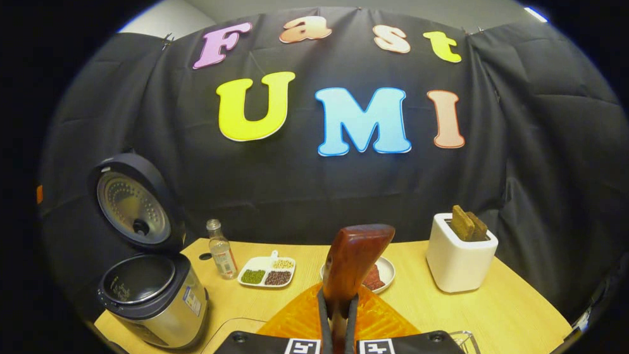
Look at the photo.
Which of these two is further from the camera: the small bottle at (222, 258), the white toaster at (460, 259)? small bottle
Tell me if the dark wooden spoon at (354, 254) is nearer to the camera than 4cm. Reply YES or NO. NO.
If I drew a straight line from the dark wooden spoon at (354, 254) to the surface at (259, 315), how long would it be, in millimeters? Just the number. 439
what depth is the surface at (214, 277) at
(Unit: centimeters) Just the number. 51
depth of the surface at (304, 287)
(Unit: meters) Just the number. 0.47
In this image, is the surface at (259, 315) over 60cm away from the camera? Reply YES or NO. NO.
